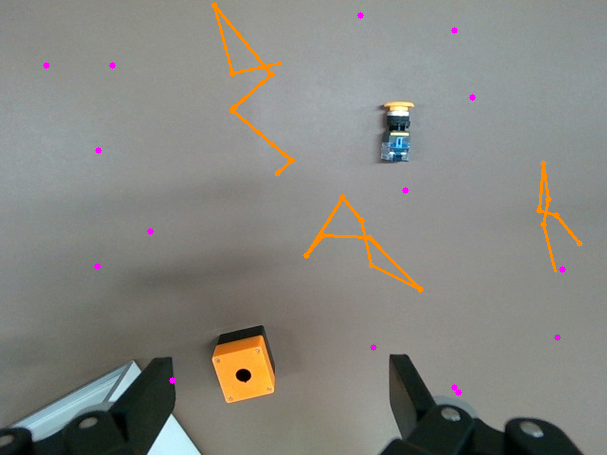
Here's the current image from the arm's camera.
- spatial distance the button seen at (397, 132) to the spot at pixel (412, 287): 23.8 centimeters
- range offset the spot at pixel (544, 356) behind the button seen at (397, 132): 12.2 centimeters
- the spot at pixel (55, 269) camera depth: 54.1 centimeters
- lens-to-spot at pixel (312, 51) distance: 48.7 centimeters
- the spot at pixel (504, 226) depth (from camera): 55.4 centimeters
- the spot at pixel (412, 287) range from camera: 57.0 centimeters
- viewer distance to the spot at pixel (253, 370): 52.2 centimeters
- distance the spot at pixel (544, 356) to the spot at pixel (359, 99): 51.9 centimeters
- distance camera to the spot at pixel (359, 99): 50.5 centimeters
